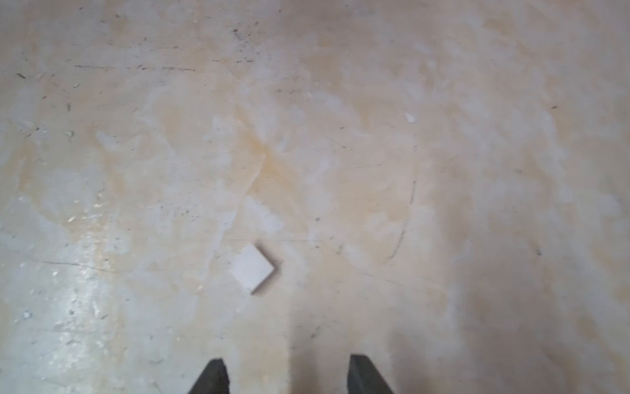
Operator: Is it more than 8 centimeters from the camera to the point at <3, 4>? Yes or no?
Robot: Yes
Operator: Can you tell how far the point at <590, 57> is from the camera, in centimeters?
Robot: ~24.9 centimeters
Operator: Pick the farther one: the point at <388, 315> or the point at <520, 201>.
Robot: The point at <520, 201>
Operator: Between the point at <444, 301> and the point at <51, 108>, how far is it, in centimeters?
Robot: ~24.1 centimeters
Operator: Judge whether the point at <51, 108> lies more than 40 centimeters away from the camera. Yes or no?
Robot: No
